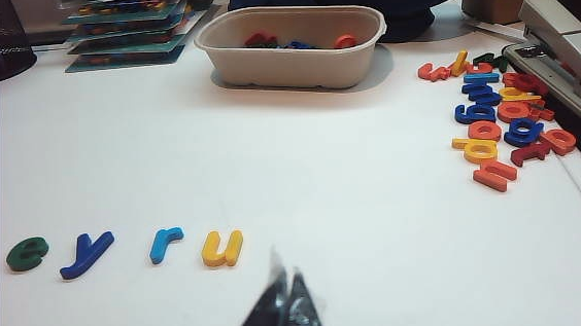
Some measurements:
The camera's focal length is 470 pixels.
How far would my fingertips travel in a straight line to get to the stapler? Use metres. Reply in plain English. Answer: The stapler lies roughly 0.357 metres from the fingertips.
